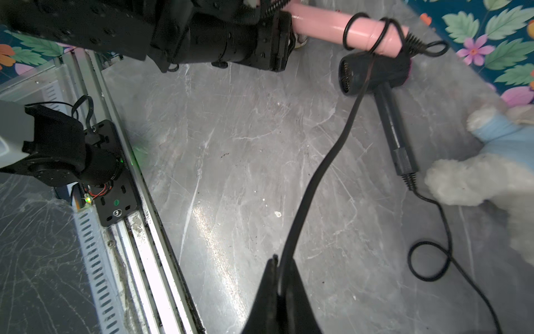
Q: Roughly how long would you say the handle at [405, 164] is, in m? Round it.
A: approx. 0.16m
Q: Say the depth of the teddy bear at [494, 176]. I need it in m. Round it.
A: approx. 0.28m
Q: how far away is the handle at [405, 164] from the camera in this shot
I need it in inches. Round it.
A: approx. 13in
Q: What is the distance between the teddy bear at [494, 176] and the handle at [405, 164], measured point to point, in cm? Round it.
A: approx. 11cm
